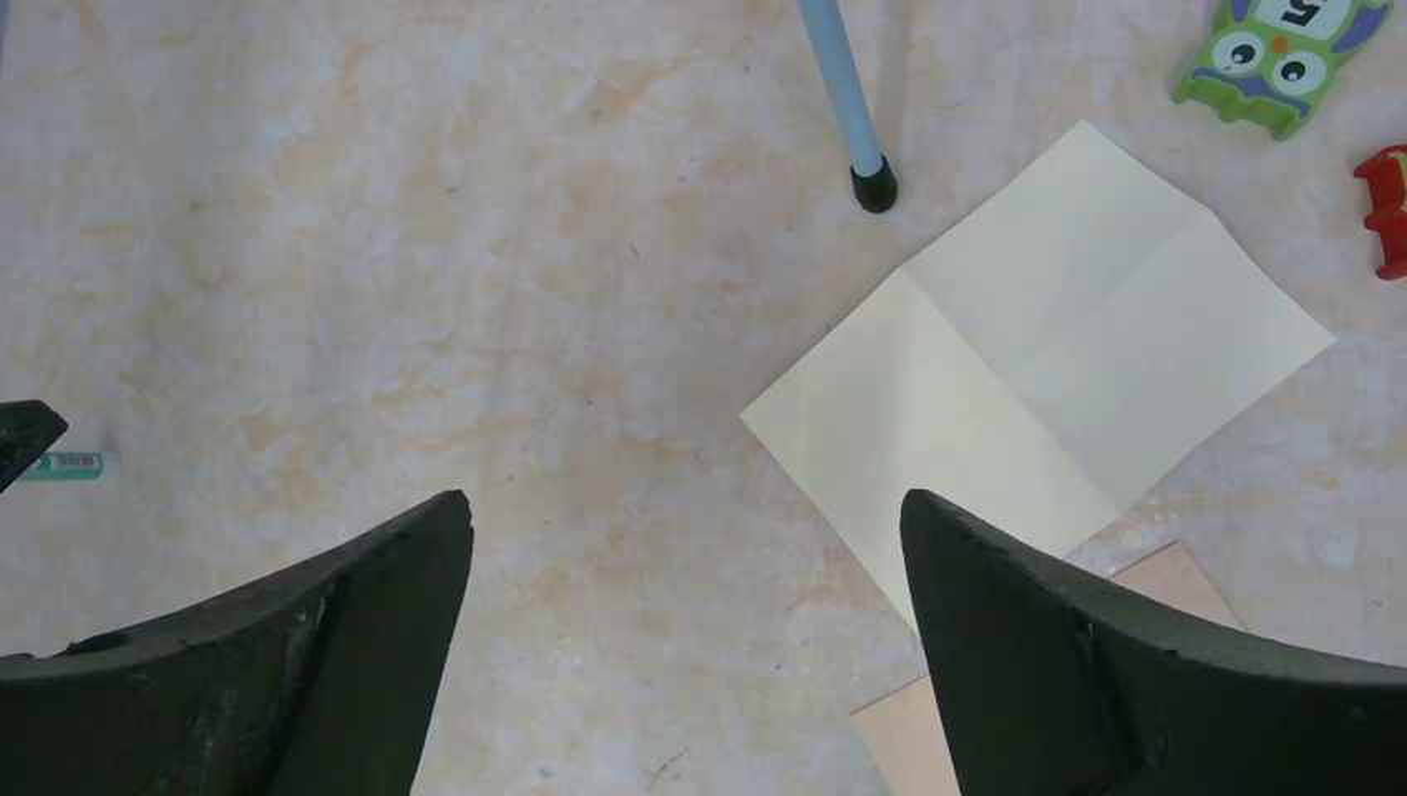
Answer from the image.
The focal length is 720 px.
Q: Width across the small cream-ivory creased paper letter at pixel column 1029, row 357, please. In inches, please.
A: 5.7 in
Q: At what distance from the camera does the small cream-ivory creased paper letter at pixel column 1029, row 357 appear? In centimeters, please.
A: 32.0 cm
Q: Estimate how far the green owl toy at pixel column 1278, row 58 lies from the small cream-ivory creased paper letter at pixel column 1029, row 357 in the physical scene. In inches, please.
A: 5.8 in
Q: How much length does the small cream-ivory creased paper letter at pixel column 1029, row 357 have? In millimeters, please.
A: 212 mm
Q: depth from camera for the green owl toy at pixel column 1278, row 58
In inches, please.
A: 11.1 in
